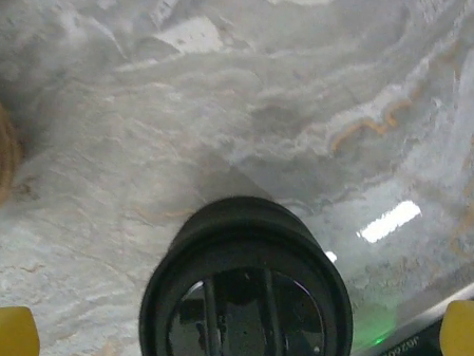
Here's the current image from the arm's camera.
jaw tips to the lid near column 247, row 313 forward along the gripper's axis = 50 mm
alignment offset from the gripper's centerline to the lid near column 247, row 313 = Right: 4 mm; down: 45 mm
